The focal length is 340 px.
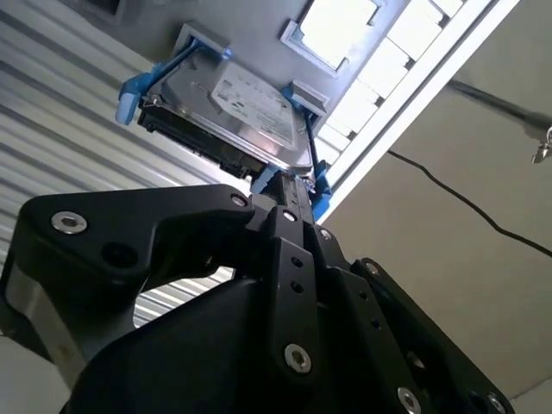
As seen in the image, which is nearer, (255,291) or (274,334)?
(274,334)

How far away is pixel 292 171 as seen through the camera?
18.5 centimetres

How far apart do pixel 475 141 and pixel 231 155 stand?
4.205 feet

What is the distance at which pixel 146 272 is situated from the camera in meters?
0.071

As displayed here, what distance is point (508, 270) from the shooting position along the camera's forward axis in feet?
5.144

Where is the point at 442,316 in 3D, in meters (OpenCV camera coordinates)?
(0.869, 0.580, 1.758)

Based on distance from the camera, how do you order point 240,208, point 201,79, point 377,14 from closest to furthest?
point 240,208 < point 201,79 < point 377,14

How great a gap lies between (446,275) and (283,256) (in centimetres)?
171.8

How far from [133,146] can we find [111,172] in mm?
41

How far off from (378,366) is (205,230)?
0.191ft

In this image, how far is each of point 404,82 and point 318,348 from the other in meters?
0.293

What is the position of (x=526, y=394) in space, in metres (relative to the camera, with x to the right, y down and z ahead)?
(1.721, 1.294, 2.310)

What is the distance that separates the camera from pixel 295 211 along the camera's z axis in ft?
0.426

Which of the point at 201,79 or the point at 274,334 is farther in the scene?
the point at 201,79

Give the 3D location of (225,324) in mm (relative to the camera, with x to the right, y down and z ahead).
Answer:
(-11, 26, 75)

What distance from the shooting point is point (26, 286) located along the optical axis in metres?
0.072

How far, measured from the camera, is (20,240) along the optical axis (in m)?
0.068

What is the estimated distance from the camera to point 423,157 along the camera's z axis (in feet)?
4.067

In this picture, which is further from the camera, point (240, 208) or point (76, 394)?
point (240, 208)

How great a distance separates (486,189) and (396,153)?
41.2cm

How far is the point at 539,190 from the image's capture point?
51.64 inches

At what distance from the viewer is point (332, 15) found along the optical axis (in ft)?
0.846

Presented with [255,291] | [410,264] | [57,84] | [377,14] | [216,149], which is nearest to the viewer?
[255,291]
